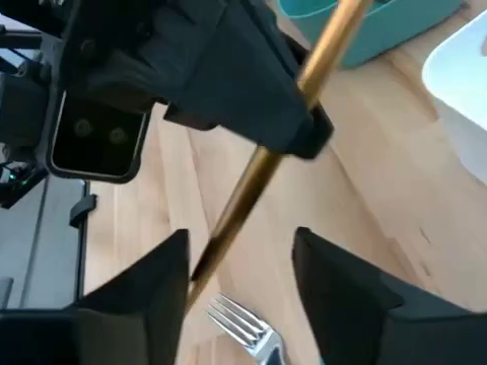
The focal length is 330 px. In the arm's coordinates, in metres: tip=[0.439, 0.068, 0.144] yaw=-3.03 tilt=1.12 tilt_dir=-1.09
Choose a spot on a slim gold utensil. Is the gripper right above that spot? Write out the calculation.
Slim gold utensil: at (254, 180)
Spot straight below the gripper: (246, 240)
Gap right in the picture ≈ 0.018 m
Gap up in the picture ≈ 0.002 m
Picture right, in the arm's axes = (cos(yaw), sin(yaw)) = (cos(-3.03), sin(-3.03)) = (-0.994, -0.111)
Picture up, in the arm's axes = (-sin(yaw), cos(yaw)) = (0.111, -0.994)
Move = gap right * picture right + gap up * picture up = 0.018 * (-0.994, -0.111) + 0.002 * (0.111, -0.994) = (-0.018, -0.004) m
Goal = tip + move = (0.439, 0.068) + (-0.018, -0.004) = (0.421, 0.064) m
Distance to move = sqrt((-0.018)^2 + (-0.004)^2) = 0.018 m
Lined up (within 0.02 m)? 0.018 < 0.02, so yes
